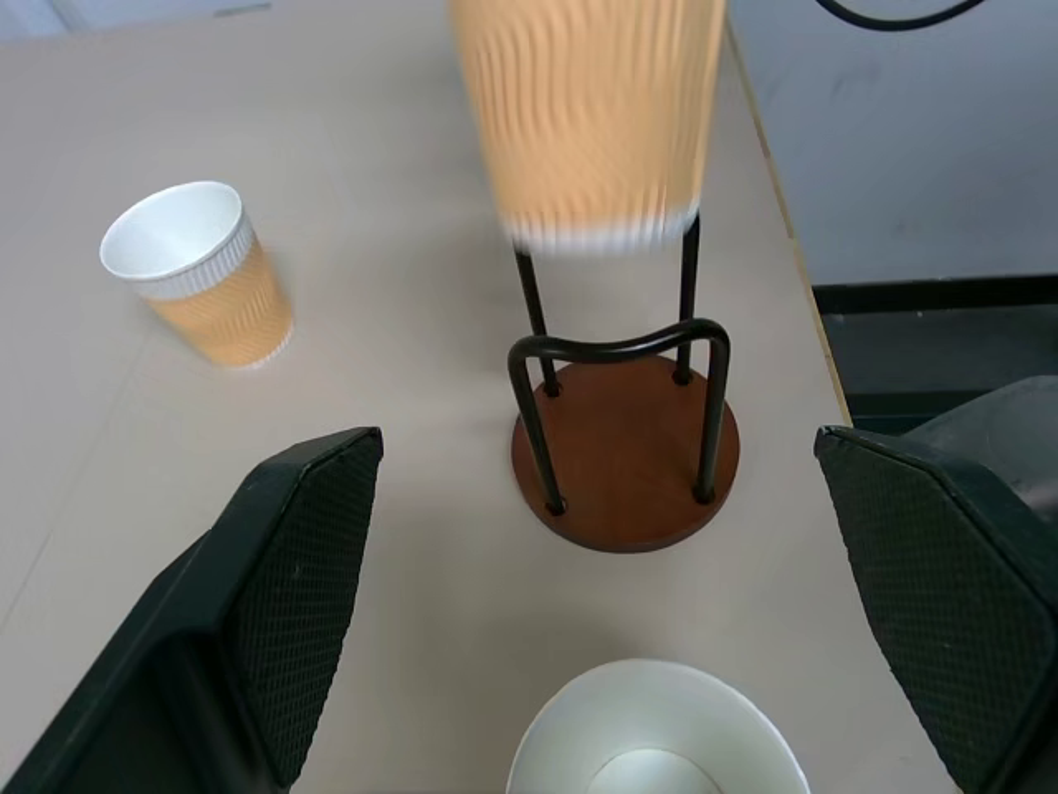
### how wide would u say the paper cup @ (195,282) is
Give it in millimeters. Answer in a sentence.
The real width of the paper cup @ (195,282) is roughly 66 millimeters.

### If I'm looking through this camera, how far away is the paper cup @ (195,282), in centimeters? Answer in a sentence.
Relative to the camera, the paper cup @ (195,282) sits at a depth of 31.7 centimeters.

